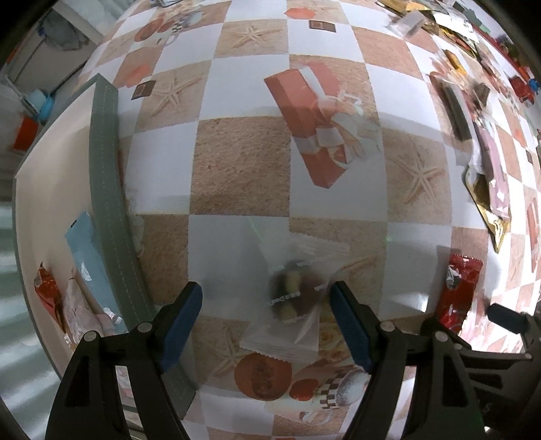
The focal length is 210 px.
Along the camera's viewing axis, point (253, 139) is 0.13 metres out.
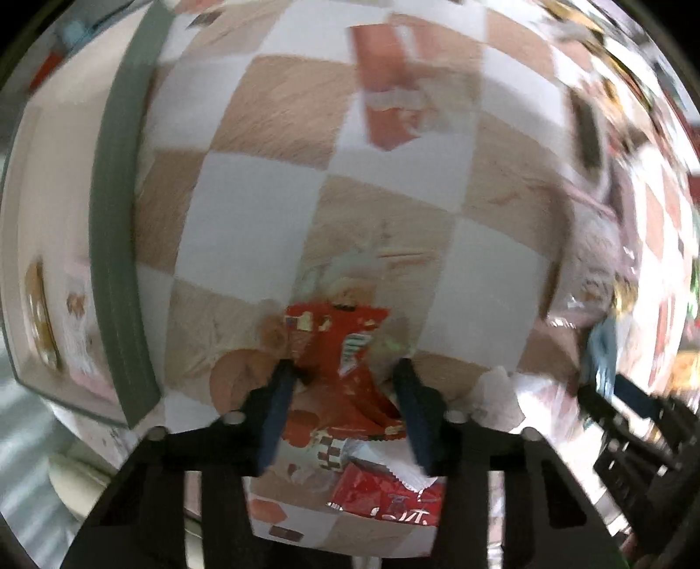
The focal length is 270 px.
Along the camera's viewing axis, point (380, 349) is 0.11 metres out.
